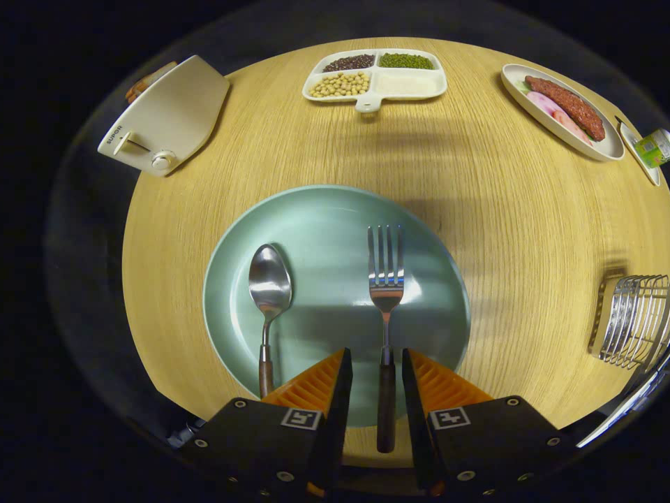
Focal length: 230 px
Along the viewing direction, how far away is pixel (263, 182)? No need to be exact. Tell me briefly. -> Maybe 22 centimeters.
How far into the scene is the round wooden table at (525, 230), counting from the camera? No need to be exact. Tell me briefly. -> Maybe 15 centimeters.
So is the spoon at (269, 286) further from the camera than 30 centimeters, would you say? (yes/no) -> no
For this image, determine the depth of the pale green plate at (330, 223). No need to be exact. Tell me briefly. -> Somewhere near 18 centimeters.
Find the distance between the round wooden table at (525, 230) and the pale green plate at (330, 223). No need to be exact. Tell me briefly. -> Estimated: 17 centimeters.
